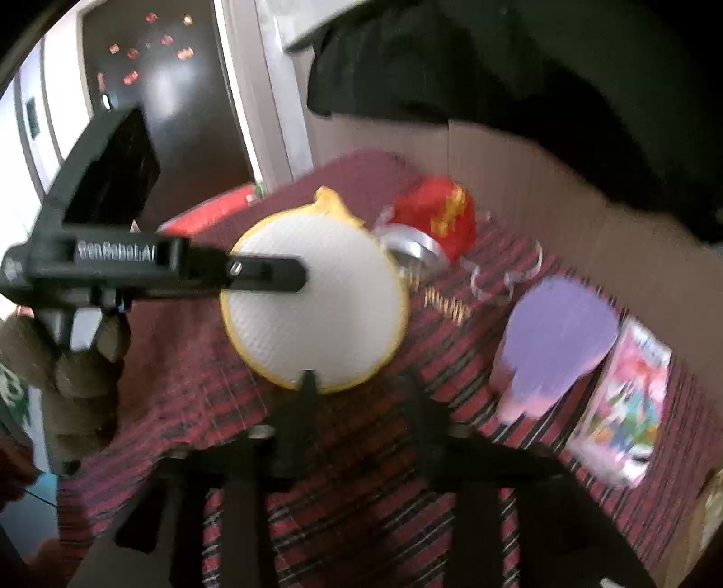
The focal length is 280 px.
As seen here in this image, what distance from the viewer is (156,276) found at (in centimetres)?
8.1

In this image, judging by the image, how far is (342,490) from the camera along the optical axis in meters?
0.12

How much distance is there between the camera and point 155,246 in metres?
0.08

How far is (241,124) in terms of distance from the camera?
1.58m

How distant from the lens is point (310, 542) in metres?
0.10

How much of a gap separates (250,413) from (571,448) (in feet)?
0.61

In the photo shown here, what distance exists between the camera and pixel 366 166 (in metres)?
0.35

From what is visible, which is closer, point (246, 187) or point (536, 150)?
point (536, 150)

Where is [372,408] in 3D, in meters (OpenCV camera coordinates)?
(0.007, 0.056, 0.147)

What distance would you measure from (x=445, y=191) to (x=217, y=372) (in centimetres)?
22.5

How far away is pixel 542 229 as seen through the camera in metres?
0.22

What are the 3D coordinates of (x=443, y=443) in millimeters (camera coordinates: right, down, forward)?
(25, 40, 72)

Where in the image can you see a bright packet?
(622, 398)

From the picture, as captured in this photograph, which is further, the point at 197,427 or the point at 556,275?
the point at 556,275

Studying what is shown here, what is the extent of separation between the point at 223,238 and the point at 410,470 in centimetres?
32.1

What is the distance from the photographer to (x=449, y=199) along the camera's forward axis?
20.3cm

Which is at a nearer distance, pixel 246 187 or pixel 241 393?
pixel 241 393

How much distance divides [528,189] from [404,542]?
29.3 cm
